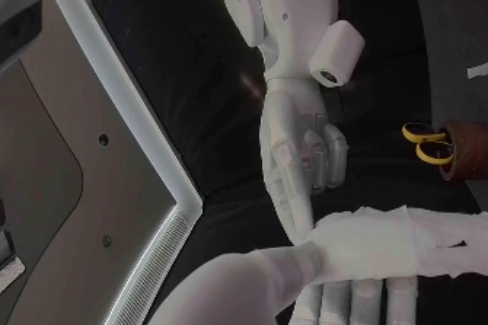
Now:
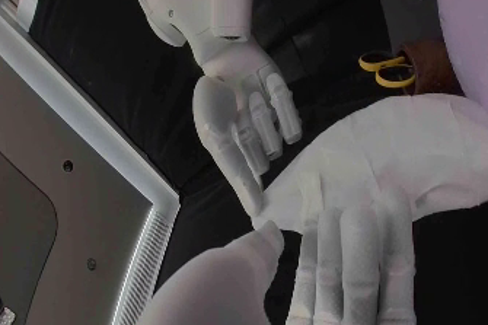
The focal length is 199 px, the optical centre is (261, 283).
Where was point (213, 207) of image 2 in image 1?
[234, 224]
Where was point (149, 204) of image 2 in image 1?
[173, 202]
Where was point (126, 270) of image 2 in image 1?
[138, 257]
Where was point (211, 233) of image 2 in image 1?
[228, 249]
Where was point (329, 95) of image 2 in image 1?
[364, 147]
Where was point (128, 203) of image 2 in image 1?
[153, 194]
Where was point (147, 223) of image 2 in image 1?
[168, 219]
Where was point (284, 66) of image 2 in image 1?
[330, 108]
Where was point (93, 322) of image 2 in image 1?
[97, 297]
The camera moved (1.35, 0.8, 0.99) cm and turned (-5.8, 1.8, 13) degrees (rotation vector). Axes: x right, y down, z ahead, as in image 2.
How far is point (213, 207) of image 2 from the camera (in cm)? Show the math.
In image 1: (234, 224)
Lens distortion: too large to triangulate
Depth ≈ 121.4 cm
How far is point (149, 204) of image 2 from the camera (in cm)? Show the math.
In image 1: (173, 202)
Lens distortion: too large to triangulate
Depth ≈ 131.9 cm
